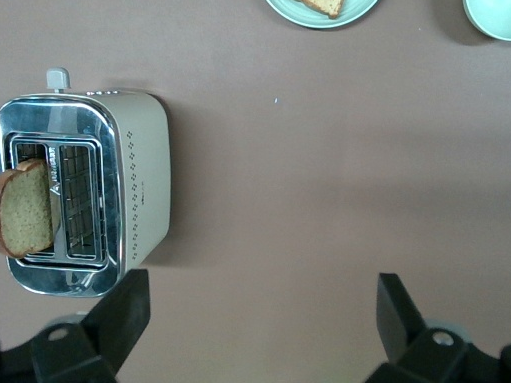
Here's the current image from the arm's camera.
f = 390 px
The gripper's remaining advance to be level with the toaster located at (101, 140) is 0.277 m.
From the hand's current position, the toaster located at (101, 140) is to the left.
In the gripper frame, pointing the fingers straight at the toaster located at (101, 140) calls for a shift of 0.201 m left and 0.046 m up.
